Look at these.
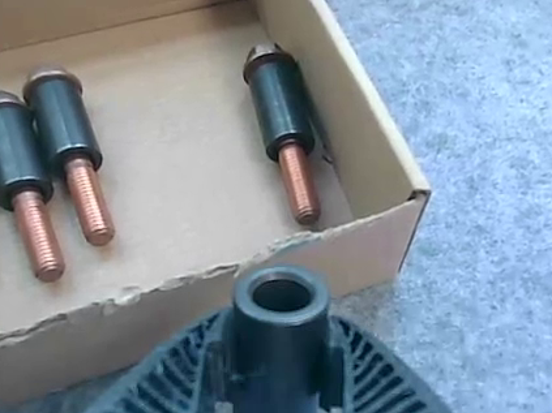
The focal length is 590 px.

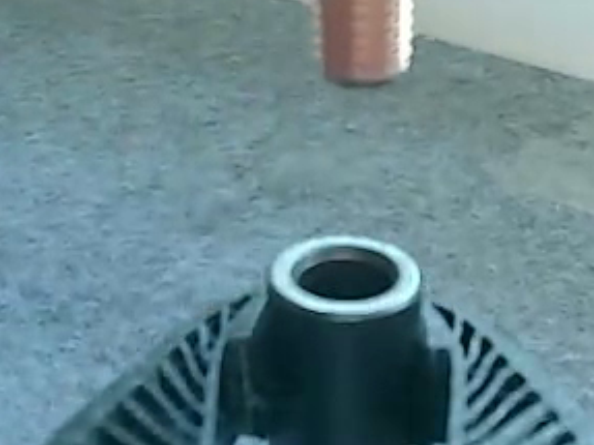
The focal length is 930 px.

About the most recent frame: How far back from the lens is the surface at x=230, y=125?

46.8cm

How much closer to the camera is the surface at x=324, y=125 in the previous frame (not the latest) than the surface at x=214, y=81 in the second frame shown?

29.8cm

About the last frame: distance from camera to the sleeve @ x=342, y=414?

12.0cm

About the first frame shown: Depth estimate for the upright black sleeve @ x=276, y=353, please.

11.3cm

